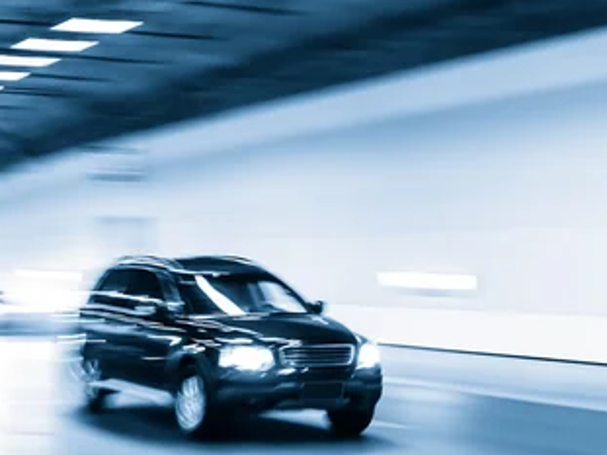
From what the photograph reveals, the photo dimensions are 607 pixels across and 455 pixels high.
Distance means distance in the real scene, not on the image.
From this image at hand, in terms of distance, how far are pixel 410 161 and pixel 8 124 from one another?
13232mm

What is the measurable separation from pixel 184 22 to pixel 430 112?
205 inches

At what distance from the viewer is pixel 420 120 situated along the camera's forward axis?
23.8m

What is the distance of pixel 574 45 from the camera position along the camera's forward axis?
2025cm

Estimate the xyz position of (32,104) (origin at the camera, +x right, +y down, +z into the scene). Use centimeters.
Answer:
(-599, -272, 2985)

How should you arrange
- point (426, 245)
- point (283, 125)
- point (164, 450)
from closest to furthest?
point (164, 450) → point (426, 245) → point (283, 125)

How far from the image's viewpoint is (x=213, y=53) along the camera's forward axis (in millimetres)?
23453

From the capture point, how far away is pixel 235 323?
13.1 m

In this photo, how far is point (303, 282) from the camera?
27603 millimetres

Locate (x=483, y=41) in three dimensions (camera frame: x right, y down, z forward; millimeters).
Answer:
(2874, -2971, 21893)

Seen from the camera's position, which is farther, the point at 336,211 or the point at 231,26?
the point at 336,211

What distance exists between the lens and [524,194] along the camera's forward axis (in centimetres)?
2127

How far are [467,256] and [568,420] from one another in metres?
8.21

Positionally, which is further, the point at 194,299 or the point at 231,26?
the point at 231,26

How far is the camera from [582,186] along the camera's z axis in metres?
20.1

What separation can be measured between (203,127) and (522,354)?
12.7m

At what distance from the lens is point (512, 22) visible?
20179mm

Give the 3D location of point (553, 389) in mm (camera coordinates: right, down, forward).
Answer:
(3181, 2063, 17569)

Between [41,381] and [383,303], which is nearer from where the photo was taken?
[41,381]

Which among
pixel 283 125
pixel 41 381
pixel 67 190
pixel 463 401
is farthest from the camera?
pixel 67 190

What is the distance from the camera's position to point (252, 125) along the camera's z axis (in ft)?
96.3

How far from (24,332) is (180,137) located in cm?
611

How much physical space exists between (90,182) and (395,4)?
2080cm
